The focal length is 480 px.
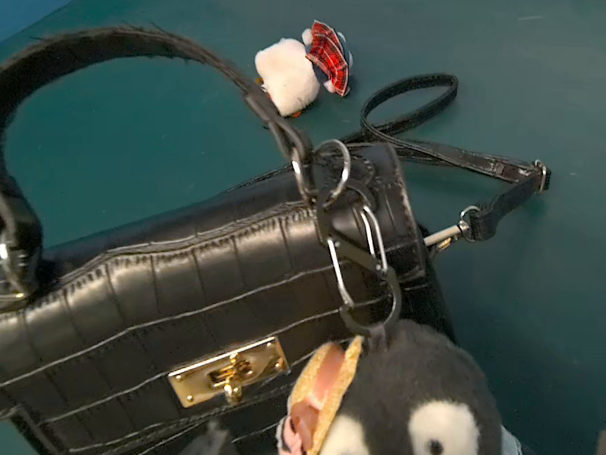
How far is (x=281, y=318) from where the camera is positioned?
19.1 cm

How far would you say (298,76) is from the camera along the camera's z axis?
0.418 m

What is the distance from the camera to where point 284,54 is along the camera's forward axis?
42.0 cm

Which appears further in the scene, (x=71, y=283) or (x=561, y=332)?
(x=561, y=332)

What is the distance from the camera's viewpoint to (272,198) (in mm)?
186

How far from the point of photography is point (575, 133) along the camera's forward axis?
0.342m

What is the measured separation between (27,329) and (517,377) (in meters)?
0.225

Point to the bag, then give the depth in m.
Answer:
(139, 325), 0.193 m

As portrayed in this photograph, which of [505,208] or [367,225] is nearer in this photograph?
[367,225]

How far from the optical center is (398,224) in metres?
0.172

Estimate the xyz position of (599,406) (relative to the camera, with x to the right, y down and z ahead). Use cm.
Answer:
(15.6, 8.8, 22.7)

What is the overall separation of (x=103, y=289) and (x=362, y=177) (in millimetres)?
100

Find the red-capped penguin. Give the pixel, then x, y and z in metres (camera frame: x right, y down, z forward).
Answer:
[288,71], at (-0.009, -0.127, 0.420)

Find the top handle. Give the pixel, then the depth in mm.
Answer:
(79, 49), 181 mm

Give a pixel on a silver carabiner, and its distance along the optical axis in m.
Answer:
(361, 265), 0.173 m

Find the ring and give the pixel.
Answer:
[333,173]

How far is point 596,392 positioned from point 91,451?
0.238 metres

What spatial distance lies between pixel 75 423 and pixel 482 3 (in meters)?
0.497

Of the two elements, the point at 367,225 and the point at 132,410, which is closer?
the point at 367,225

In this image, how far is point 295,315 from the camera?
190 mm

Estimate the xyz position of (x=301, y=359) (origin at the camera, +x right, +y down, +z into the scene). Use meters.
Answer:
(0.002, 0.050, 0.201)

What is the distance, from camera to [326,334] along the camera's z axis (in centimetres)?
19.4
